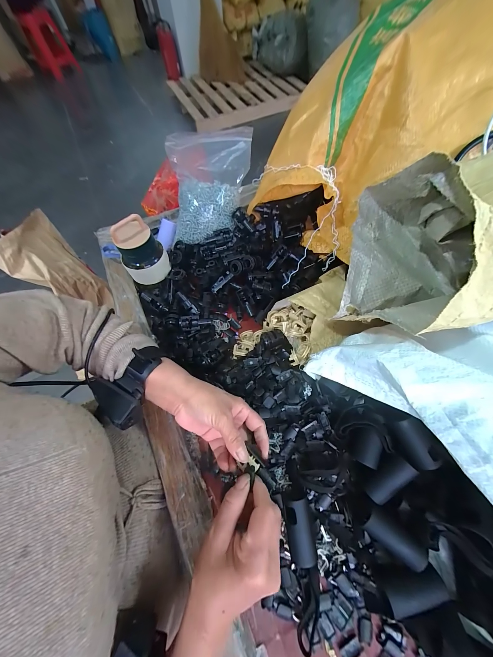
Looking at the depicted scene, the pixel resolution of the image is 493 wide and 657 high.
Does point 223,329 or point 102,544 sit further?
point 223,329

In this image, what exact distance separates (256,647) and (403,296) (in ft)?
1.447

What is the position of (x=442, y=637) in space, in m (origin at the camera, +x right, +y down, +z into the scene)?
(0.189, 0.297, 0.209)

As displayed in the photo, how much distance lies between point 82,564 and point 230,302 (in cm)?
34.8

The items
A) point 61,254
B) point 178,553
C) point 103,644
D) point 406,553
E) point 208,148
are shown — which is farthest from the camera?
point 61,254

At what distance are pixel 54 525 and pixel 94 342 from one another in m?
0.181

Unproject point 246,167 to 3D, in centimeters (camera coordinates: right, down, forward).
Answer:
(0.0, -31.4, 42.5)

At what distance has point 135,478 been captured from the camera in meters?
0.272

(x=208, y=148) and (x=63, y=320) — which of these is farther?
(x=208, y=148)

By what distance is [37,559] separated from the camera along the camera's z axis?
0.140 meters

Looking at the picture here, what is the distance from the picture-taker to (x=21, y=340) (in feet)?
0.702

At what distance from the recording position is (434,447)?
9.50 inches

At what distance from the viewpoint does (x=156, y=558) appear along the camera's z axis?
244 millimetres

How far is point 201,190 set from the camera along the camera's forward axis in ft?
1.304

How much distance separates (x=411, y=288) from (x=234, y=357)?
27.1cm

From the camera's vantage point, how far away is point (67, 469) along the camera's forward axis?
17.3 cm

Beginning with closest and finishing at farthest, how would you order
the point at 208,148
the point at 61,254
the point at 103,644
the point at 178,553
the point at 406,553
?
the point at 103,644 → the point at 406,553 → the point at 178,553 → the point at 208,148 → the point at 61,254

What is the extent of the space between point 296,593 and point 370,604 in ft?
0.262

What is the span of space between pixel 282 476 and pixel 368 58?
58.5 centimetres

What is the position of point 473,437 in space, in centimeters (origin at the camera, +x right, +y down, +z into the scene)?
(17.9, 8.6, 17.2)

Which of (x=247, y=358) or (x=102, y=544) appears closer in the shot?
(x=102, y=544)

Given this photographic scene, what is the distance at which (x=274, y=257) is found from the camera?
1.376ft

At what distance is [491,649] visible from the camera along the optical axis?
8.00 inches
